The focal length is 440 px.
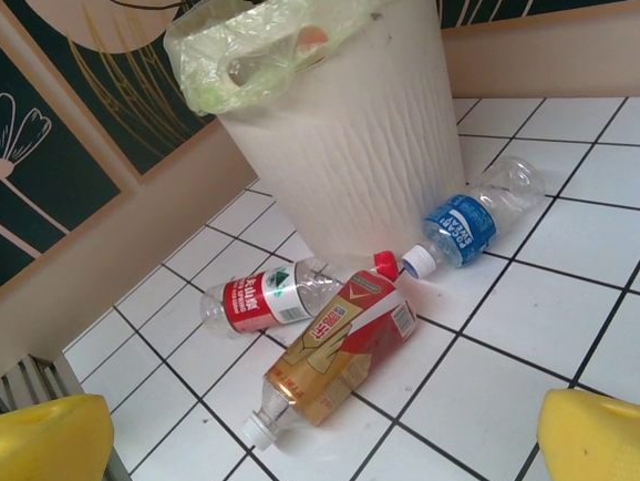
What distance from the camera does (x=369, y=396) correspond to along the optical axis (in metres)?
0.390

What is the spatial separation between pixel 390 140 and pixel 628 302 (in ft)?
0.792

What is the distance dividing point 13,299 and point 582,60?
0.875 m

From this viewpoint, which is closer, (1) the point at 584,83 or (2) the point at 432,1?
(2) the point at 432,1

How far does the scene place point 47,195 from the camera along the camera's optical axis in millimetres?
664

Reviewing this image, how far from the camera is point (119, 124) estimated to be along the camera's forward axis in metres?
0.714

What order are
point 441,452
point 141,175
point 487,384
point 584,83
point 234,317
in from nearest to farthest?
point 441,452
point 487,384
point 234,317
point 584,83
point 141,175

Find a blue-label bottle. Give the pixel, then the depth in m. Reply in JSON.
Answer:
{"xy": [464, 227], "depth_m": 0.422}

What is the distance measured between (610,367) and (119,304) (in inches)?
25.60

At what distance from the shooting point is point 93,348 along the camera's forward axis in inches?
24.63

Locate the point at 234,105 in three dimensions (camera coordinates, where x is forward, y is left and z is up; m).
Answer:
(0.366, 0.071, 0.112)

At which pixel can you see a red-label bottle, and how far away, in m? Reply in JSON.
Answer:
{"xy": [265, 299], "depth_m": 0.463}

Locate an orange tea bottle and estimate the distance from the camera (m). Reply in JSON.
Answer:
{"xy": [337, 355], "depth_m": 0.368}

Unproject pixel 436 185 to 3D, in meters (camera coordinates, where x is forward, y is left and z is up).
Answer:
(0.464, -0.123, 0.058)

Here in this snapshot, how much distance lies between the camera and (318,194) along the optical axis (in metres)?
0.441

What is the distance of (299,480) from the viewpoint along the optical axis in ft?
1.176

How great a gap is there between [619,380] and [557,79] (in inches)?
17.37

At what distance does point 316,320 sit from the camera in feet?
1.294

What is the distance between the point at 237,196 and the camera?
2.606 feet

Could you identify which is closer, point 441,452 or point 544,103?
point 441,452
